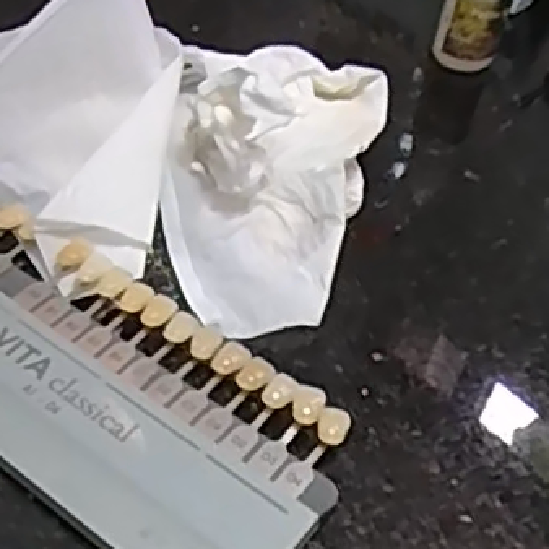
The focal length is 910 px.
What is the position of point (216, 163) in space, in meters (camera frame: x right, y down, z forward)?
(-0.019, -0.036, 0.292)

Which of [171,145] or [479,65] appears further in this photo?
[479,65]

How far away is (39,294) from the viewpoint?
26.2 cm

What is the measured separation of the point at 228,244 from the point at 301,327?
37mm

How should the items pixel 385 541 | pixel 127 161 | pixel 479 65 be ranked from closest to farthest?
pixel 385 541, pixel 127 161, pixel 479 65

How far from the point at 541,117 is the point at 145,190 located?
14.43 inches

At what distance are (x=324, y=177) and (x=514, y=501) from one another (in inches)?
4.33

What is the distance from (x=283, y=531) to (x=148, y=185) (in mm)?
119

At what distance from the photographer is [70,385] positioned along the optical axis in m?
0.24

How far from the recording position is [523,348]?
0.28 metres

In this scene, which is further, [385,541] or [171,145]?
[171,145]

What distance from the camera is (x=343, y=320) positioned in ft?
0.90

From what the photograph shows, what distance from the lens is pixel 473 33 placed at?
36.6 centimetres

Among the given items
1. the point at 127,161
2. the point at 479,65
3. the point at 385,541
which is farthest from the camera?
the point at 479,65

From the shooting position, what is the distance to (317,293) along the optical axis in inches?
10.74

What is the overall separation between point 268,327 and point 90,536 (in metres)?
0.08

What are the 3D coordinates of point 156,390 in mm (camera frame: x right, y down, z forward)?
(-32, 31, 241)

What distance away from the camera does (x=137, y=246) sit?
27.7 centimetres

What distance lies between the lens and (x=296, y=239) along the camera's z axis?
28.7 cm

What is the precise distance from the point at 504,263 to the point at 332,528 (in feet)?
0.38

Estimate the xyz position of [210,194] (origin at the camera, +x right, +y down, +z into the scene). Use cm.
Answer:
(-2.1, -2.6, 29.3)

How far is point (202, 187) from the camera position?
11.65 inches
